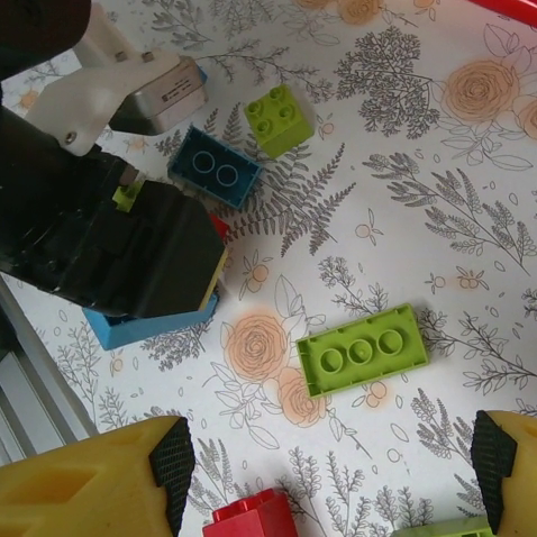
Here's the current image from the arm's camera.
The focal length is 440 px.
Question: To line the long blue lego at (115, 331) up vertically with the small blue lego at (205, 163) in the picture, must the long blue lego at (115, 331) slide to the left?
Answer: no

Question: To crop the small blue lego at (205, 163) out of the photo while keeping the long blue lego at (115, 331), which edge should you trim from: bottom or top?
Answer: top

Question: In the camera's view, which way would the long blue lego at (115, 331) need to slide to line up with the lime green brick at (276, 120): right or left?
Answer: right

